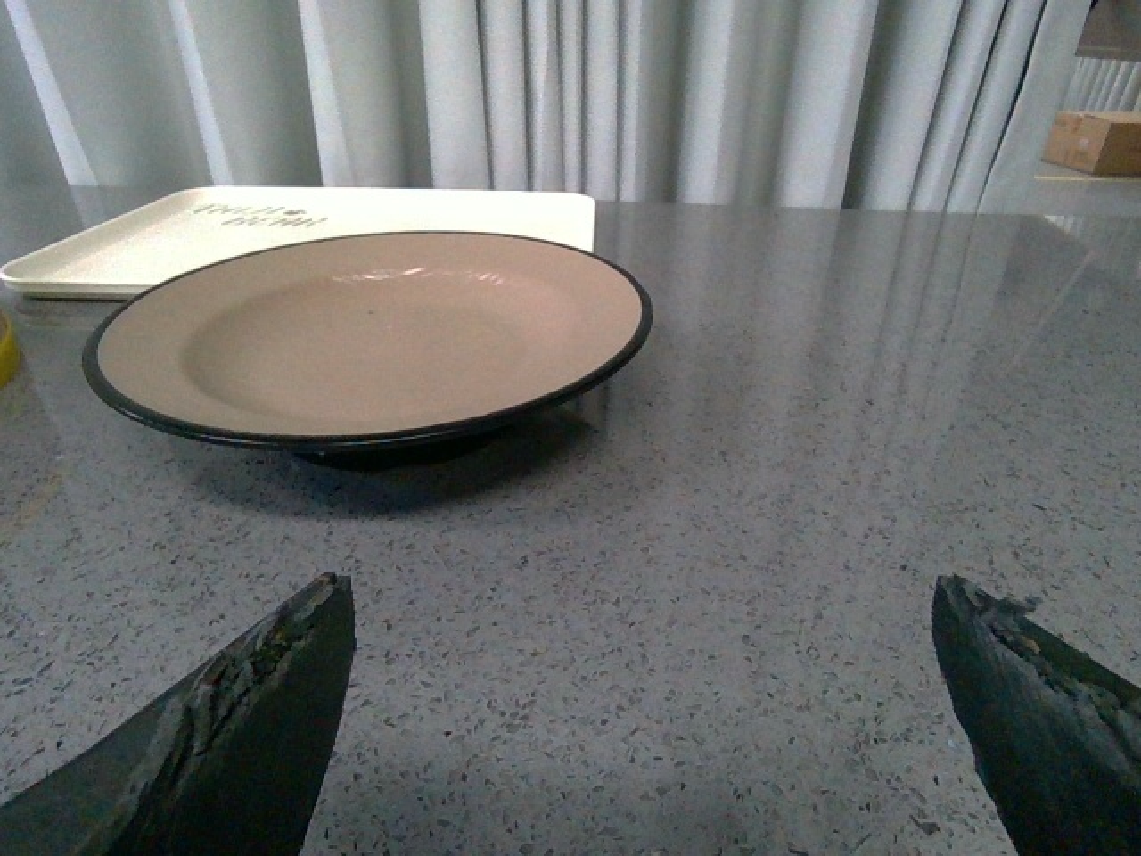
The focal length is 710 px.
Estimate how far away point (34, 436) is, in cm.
30.0
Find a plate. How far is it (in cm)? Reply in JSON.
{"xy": [410, 337], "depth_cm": 34.7}
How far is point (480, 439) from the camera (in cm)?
29.5
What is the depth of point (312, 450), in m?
0.21
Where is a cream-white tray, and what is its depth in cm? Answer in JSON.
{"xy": [188, 230], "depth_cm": 57.3}
